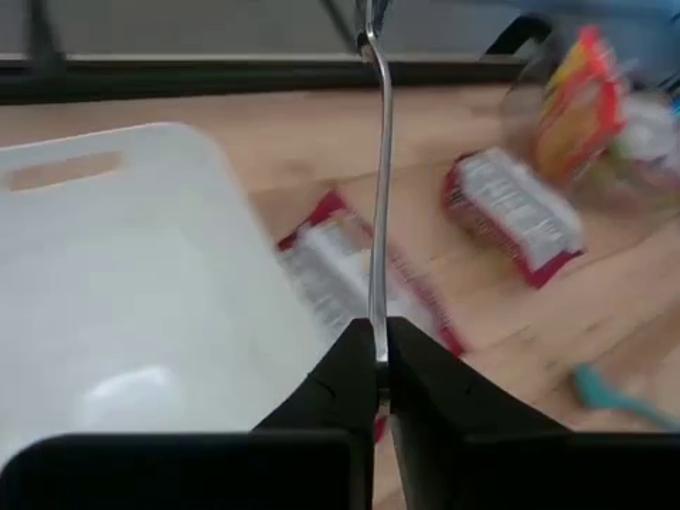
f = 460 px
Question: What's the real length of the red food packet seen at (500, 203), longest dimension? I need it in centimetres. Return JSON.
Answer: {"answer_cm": 12.8}

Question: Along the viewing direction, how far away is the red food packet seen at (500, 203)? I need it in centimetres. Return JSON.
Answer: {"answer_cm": 38.6}

